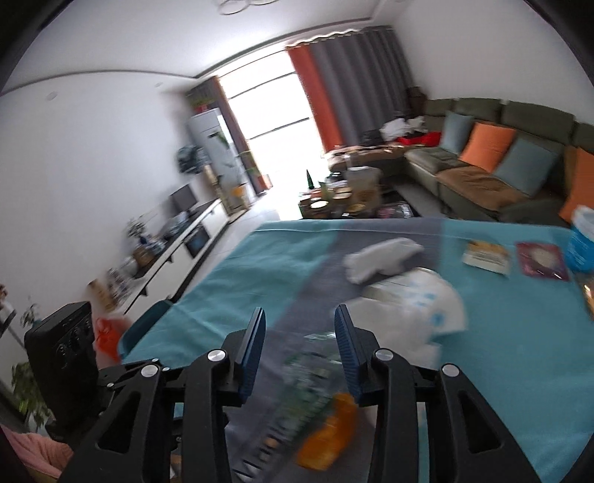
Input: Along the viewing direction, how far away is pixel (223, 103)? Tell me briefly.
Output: The distance between the lens and pixel (223, 103) is 3.01 m.
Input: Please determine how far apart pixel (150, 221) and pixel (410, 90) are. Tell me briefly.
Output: The estimated distance from pixel (410, 90) to pixel (150, 221) is 3.93 m.
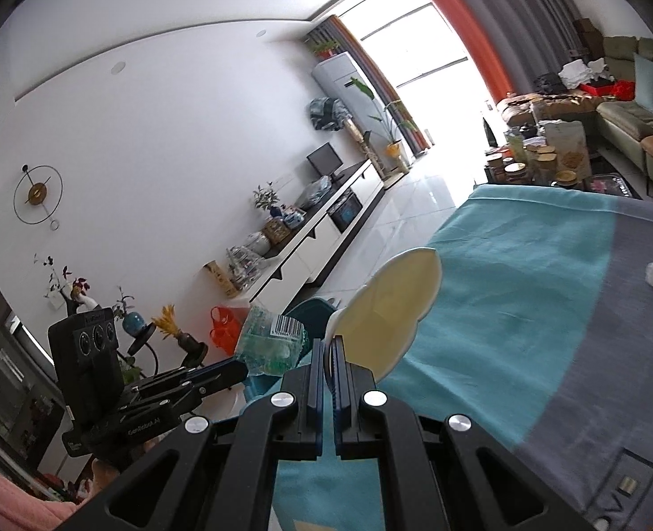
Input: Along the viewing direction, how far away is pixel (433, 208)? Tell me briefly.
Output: The distance between the lens and pixel (433, 208) is 2.07 m.
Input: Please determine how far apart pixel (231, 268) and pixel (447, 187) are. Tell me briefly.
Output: The estimated distance from pixel (447, 187) to pixel (231, 268) is 1.95 m.
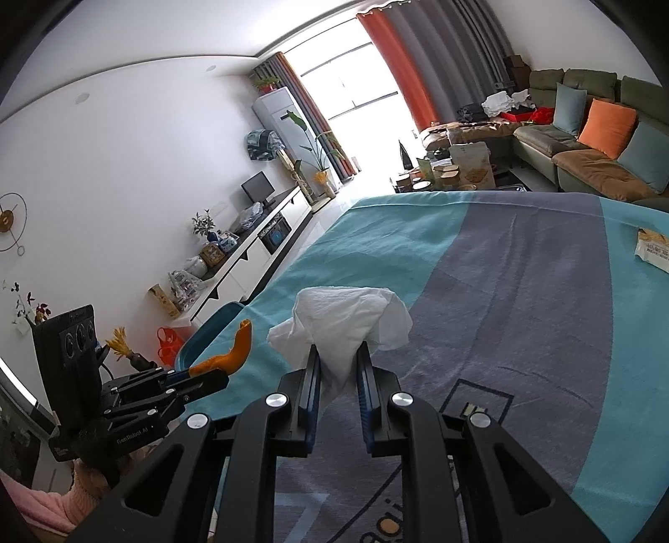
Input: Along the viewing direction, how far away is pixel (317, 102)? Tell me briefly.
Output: The distance between the lens and pixel (317, 102) is 3.11 m.
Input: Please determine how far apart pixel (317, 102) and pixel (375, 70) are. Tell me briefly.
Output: The estimated distance from pixel (375, 70) to pixel (317, 102) is 1.01 m.
